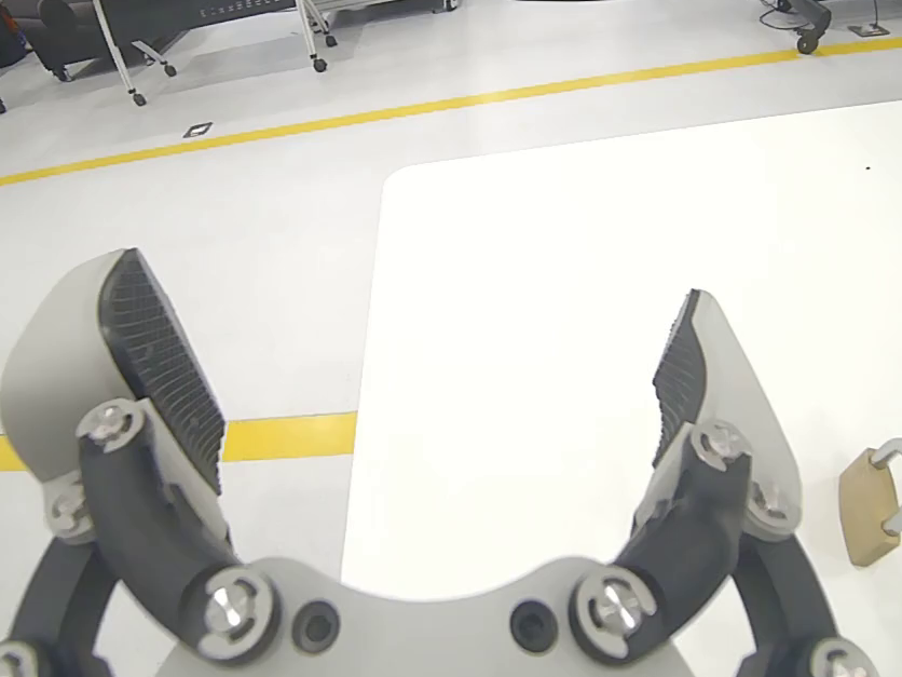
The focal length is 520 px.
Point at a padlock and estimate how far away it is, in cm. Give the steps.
Position in the image: (876, 506)
Edge pixels: (874, 449), (894, 549)
Apparent size = sqrt((894 - 874)^2 + (549 - 449)^2) = 102 px
Physical size: about 4.1 cm
Distance = focal length * physical size / apparent size = 520 * 4.1 / 102 = 20.9 cm
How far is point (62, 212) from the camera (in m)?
2.055
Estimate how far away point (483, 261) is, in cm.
40.1
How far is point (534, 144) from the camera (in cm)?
184.7
